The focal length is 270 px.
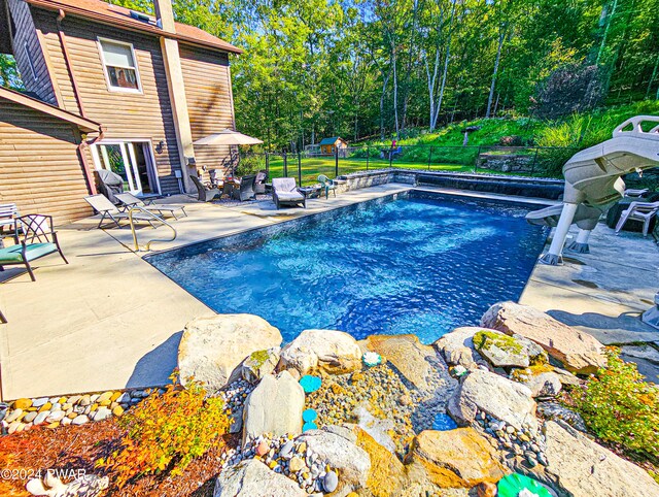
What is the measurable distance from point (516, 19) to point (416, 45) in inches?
373

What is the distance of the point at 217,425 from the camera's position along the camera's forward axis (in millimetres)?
1913

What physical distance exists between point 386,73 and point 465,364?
39.1 m

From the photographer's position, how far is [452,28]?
86.7ft

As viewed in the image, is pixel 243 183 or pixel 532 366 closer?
pixel 532 366

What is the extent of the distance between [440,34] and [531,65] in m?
8.79

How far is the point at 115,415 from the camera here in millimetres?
2180

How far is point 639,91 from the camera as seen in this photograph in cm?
2239

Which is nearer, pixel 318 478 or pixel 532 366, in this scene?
pixel 318 478

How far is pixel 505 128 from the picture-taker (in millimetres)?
21266

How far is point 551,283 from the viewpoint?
4.21 m

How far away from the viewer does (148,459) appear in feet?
5.38

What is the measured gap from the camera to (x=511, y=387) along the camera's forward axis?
2088mm

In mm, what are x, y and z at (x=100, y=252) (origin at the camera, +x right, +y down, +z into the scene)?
(-4657, 73, 5480)

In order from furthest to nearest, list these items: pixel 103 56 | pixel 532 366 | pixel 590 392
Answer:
pixel 103 56 > pixel 532 366 > pixel 590 392

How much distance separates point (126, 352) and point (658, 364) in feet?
17.0

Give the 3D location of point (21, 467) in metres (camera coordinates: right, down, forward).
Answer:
(-1.97, 1.40, 1.72)

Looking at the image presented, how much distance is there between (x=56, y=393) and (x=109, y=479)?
1234 mm

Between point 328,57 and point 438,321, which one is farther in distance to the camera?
point 328,57

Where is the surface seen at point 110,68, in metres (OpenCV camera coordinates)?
(-7.28, -5.98, 8.98)

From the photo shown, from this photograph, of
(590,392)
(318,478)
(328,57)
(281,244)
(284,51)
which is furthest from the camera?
(328,57)

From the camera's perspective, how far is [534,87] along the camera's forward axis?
20047mm

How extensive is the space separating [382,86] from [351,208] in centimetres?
3392
